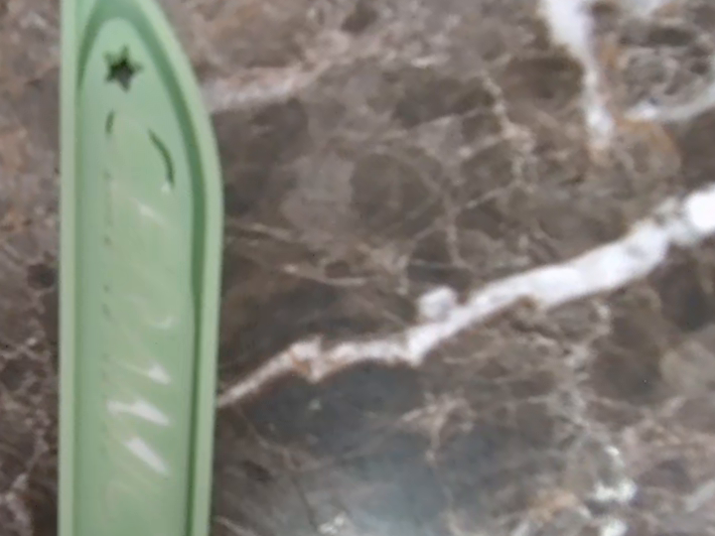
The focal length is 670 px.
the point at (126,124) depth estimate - 8 centimeters
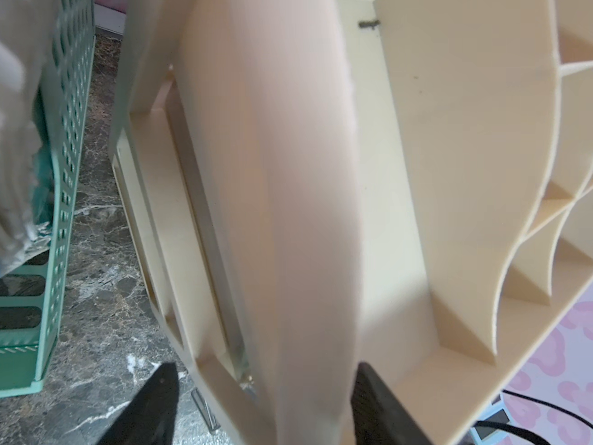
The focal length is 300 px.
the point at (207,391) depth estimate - 13 centimeters
